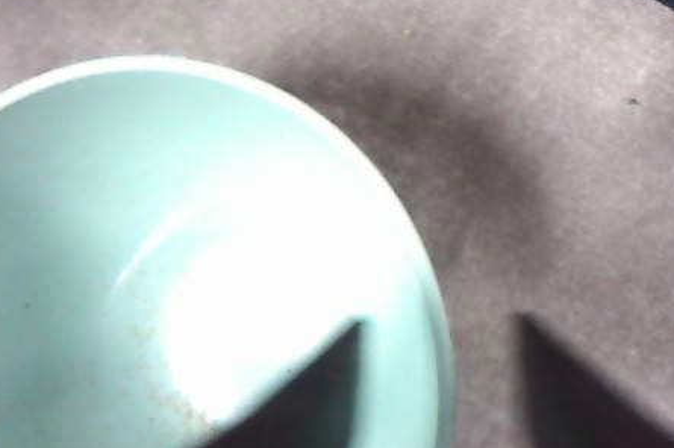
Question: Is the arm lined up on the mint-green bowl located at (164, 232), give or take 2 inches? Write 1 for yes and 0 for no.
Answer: 0

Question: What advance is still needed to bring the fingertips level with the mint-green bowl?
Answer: 2.0 inches

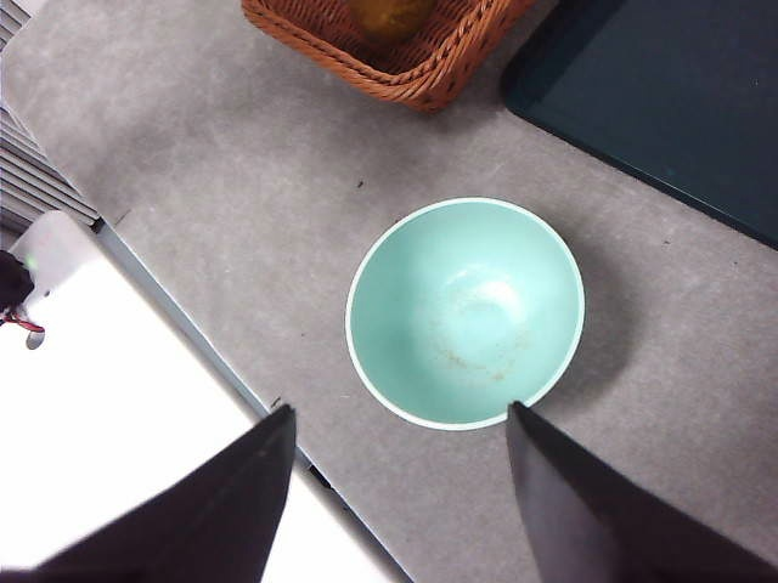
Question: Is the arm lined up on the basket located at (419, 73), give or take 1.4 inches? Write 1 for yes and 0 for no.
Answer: 0

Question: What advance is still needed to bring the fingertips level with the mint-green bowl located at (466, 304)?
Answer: 7.7 inches

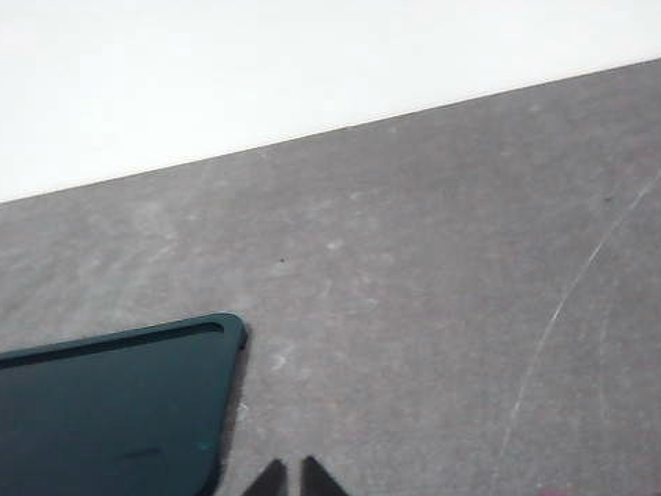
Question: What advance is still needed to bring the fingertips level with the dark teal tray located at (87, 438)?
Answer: 7.4 inches

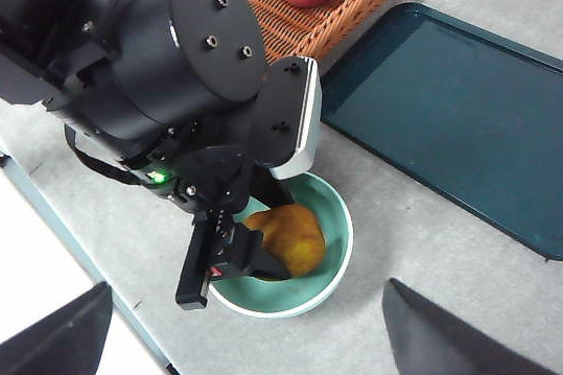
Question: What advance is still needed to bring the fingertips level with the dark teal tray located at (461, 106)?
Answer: 12.2 inches

